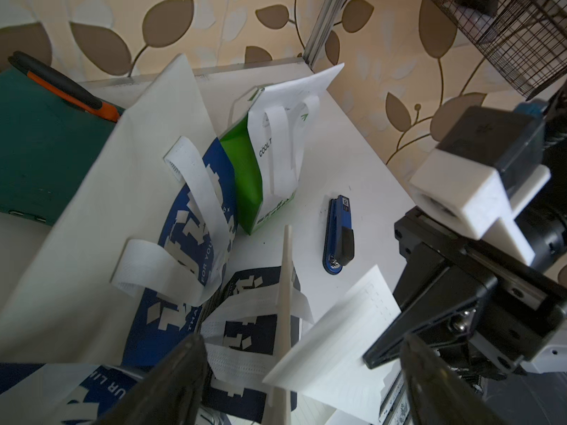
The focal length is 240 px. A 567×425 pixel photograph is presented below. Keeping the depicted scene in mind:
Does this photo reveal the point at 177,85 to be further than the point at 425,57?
No

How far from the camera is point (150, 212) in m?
0.18

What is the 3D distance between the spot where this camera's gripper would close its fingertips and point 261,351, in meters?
0.14

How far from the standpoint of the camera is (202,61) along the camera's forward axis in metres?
0.57

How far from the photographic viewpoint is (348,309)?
5.03 inches

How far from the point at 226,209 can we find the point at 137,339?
168mm

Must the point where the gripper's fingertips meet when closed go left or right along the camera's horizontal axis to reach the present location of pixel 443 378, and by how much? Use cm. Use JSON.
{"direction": "right", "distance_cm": 3.9}

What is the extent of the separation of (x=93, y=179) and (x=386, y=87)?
71.1 cm

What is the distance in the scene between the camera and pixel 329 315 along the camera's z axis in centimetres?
12.4

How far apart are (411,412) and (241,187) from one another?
28.4 centimetres

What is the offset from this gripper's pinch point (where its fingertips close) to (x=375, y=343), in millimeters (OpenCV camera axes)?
(52, 31, 57)

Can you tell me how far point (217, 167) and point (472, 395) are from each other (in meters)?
0.25

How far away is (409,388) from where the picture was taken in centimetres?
8.4

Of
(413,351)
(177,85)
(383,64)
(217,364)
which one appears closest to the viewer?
(413,351)

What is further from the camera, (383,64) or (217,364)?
(383,64)

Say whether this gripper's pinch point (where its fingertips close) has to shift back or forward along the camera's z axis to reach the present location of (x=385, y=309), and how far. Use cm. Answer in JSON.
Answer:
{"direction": "forward", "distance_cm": 4.6}

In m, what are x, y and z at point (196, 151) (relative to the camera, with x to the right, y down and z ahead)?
(-0.073, -0.049, 0.209)

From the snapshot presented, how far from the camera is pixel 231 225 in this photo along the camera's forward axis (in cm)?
33.7

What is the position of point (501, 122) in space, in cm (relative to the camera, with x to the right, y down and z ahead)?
(9.7, -3.8, 9.7)

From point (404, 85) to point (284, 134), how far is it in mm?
519

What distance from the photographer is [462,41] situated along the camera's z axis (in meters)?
0.48

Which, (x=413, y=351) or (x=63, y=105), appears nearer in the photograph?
(x=413, y=351)

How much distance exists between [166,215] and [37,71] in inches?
10.81

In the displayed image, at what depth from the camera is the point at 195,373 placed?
0.294 feet

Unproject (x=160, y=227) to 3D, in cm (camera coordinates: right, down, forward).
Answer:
(-9.7, 1.1, 19.9)

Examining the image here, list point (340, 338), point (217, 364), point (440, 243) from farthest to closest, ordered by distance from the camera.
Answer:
point (217, 364) → point (440, 243) → point (340, 338)

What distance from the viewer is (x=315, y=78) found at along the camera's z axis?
0.25 m
